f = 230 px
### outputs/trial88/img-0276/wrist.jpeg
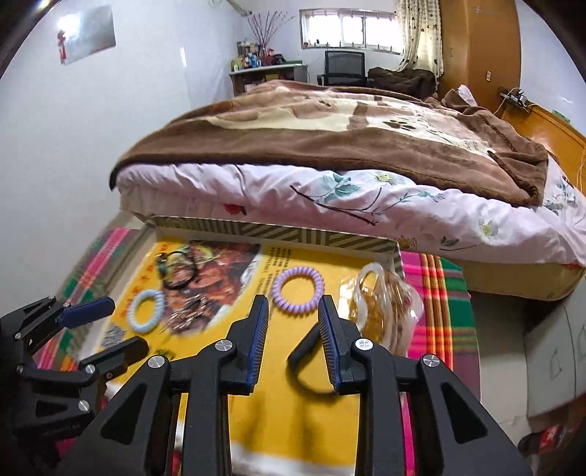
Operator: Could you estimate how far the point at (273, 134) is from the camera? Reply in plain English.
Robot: Estimated at 65.5 cm.
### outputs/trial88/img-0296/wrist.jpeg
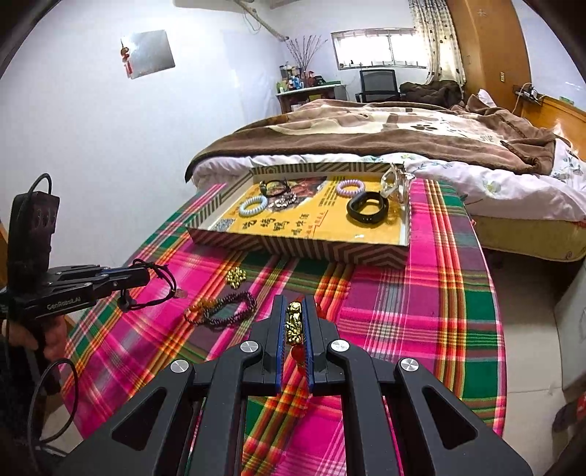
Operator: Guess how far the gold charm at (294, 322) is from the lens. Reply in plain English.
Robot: Roughly 11.2 cm.
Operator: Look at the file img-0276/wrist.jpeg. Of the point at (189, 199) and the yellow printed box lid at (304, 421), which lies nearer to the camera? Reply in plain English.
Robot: The yellow printed box lid at (304, 421), I think.
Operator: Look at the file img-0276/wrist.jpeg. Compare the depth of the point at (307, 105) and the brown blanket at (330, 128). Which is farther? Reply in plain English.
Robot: It would be the point at (307, 105).
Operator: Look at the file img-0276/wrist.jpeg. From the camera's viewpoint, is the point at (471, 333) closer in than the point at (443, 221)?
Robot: Yes
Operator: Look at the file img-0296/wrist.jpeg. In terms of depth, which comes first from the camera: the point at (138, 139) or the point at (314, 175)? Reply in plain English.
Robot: The point at (314, 175) is closer to the camera.
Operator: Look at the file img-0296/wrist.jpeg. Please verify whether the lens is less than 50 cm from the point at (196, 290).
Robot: Yes
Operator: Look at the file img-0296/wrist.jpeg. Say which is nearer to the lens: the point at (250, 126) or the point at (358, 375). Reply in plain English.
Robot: The point at (358, 375) is nearer.
